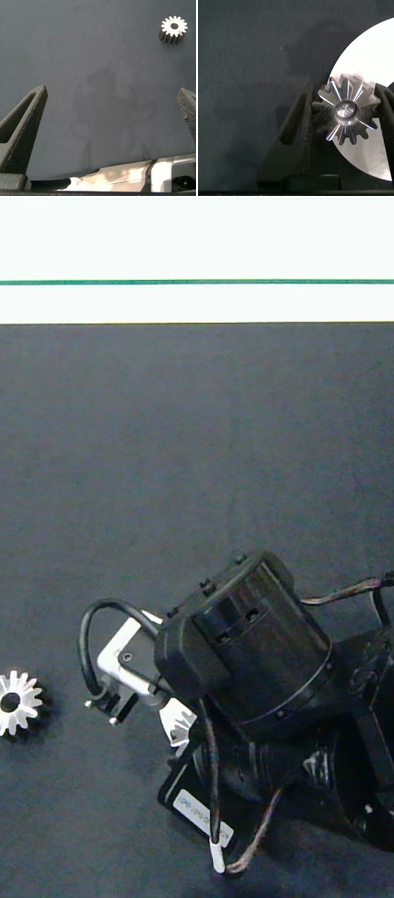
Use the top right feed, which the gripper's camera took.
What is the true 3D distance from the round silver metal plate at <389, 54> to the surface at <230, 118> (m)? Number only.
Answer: 0.148
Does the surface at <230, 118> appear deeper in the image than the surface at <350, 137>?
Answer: yes
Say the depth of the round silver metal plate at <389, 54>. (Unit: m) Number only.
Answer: 0.122
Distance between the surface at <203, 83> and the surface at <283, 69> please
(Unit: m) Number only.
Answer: 0.075
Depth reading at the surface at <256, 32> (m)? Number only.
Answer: 0.151
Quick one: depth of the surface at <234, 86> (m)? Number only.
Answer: 0.166
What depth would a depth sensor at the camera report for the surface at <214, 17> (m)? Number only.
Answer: 0.156
